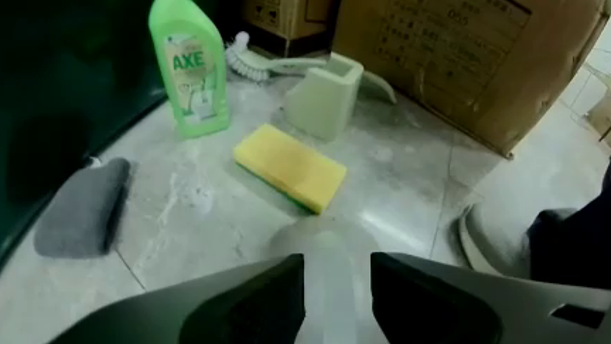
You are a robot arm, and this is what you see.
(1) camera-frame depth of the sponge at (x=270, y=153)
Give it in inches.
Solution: Roughly 11.2 in from the viewpoint.
